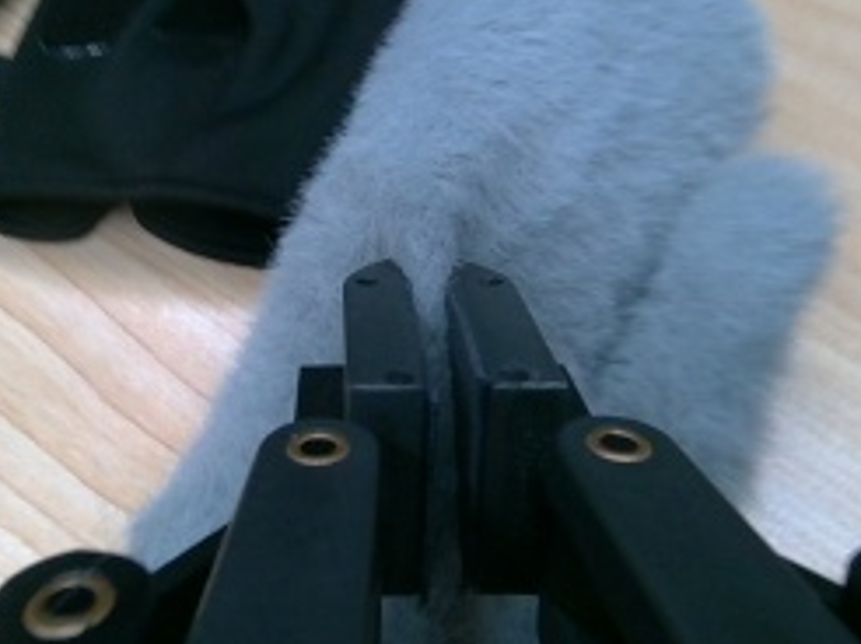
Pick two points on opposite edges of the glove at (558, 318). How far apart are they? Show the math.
Actual size ~ 9.3 cm
Edges: (304, 189), (756, 420)
Size in the image = sqrt((756 - 304)**2 + (420 - 189)**2) = 508 px
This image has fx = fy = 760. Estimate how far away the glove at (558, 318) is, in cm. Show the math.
Distance = focal length * actual size / size in the image = 760 * 9.3 / 508 = 13.9 cm
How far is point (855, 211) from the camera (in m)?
0.171
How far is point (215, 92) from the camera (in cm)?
17.1
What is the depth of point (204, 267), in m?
0.166
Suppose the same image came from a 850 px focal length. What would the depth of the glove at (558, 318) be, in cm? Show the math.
Distance = focal length * actual size / size in the image = 850 * 9.3 / 508 = 15.6 cm
